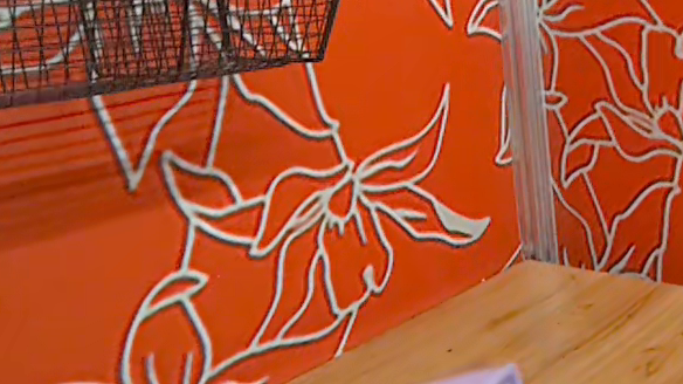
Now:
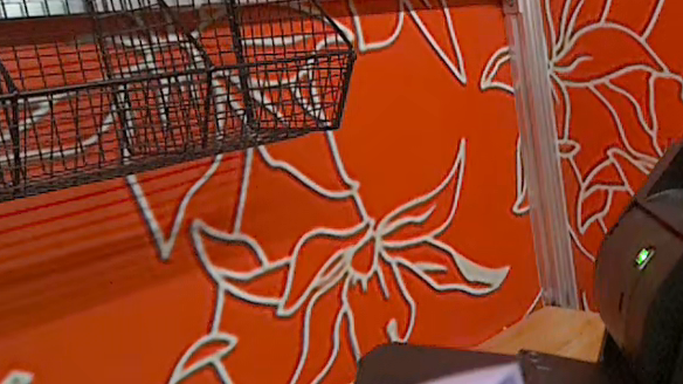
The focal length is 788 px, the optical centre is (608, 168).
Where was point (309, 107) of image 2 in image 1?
[288, 37]
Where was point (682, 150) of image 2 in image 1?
moved
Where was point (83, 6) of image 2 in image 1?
out of view
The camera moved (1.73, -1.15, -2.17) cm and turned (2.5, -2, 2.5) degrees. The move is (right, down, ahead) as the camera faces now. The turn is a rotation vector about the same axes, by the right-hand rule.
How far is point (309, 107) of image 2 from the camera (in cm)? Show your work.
Match in image 1: (288, 37)
Lens distortion: small, but non-square pixels can throw off triangulation
Depth: about 71.9 cm
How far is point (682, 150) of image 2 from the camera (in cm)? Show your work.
Match in image 1: it moved, so can't triangulate
Depth: about 26.3 cm
